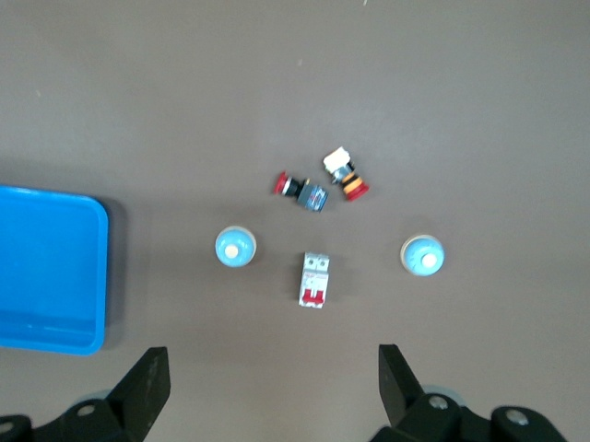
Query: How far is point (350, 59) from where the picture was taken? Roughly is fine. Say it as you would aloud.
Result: Fifty-three centimetres
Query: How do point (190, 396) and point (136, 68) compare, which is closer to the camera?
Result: Point (136, 68)
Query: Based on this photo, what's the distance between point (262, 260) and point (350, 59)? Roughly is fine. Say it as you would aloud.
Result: Thirty-four centimetres
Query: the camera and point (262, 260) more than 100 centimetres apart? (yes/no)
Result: No
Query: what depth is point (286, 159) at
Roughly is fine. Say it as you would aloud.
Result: Fifty-five centimetres
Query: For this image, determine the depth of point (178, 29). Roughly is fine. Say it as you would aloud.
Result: Fifty-three centimetres
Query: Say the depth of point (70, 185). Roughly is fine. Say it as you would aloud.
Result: Fifty-seven centimetres
